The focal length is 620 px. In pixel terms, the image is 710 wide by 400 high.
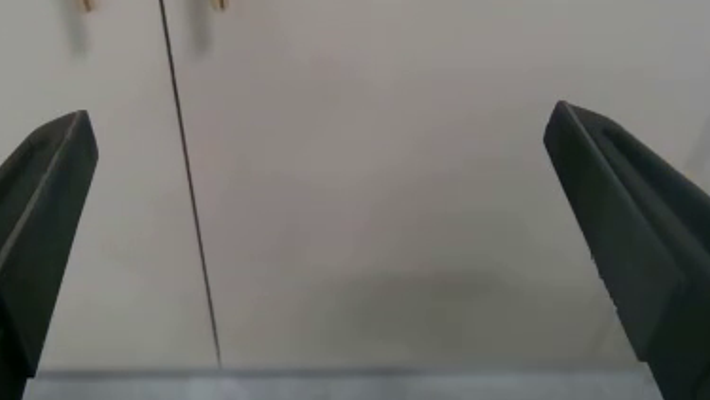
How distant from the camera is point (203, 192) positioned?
48.9 centimetres

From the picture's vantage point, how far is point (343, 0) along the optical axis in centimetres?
38.4

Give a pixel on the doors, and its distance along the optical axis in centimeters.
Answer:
(434, 54), 42.3 centimeters

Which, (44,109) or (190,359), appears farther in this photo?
(190,359)

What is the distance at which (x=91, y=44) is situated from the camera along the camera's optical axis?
381 millimetres

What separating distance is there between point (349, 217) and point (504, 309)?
219 mm

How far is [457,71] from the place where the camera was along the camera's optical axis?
0.43 meters

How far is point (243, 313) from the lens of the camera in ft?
2.01

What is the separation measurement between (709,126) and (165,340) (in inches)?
20.84

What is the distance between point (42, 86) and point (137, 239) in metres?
0.17

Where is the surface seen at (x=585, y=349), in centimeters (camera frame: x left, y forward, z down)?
(-25.0, 72.1, 16.3)

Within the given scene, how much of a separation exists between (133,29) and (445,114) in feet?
0.76

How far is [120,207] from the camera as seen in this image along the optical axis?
0.49m

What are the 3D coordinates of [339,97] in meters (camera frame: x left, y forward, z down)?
(0.012, 0.439, -0.074)

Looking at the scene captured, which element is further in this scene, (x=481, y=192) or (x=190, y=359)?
(x=190, y=359)

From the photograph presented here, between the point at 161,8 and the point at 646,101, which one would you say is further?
the point at 646,101

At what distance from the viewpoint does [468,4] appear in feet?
1.31

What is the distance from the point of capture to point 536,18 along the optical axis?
16.26 inches
